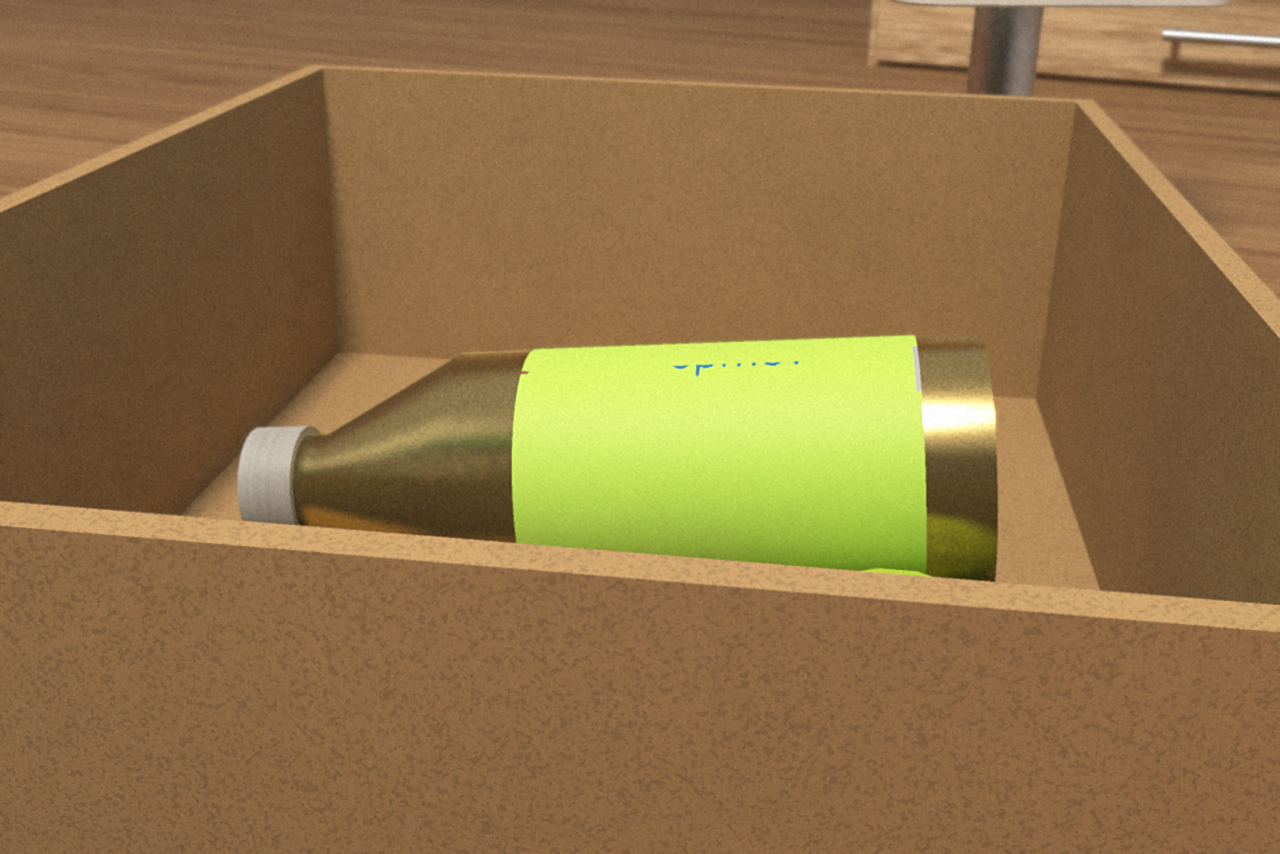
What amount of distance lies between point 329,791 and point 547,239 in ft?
1.30

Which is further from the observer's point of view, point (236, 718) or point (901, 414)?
point (901, 414)

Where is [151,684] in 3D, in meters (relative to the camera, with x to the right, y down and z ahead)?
(-0.068, 0.036, 0.203)

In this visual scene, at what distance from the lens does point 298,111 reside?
544 mm

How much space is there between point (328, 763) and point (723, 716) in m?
0.06

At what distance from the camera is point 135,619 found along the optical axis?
19.9 cm

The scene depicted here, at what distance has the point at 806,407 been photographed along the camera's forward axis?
31.8cm

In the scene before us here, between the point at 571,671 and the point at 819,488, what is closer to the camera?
the point at 571,671

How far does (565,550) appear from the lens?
0.19 m

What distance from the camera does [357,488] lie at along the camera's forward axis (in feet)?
1.12

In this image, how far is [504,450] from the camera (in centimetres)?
32.4

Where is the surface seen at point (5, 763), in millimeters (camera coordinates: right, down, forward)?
(-92, 49, 212)

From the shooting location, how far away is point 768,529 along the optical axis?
12.50 inches

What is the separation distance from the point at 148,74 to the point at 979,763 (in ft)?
4.06

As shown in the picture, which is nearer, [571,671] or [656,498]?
[571,671]

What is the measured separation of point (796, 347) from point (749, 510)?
4.2cm

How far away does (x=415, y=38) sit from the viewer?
153.2 centimetres

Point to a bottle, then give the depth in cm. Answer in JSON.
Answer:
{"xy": [669, 454], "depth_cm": 31.9}
